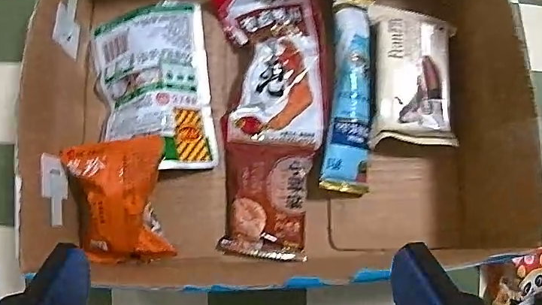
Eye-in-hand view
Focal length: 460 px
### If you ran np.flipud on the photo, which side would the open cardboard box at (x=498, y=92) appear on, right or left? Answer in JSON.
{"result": "right"}

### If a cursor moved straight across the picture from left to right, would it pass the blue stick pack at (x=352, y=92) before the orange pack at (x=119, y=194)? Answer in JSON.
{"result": "no"}

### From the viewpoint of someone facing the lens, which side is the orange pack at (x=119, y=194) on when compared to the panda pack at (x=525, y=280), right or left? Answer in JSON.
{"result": "right"}

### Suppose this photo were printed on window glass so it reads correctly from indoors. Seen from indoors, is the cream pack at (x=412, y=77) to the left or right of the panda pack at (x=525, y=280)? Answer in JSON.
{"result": "left"}

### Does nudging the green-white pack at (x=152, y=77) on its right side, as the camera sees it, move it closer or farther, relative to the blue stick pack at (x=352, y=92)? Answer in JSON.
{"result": "farther"}

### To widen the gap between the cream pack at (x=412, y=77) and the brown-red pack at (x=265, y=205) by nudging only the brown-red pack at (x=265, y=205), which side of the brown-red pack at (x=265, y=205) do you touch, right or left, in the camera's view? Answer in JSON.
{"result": "right"}

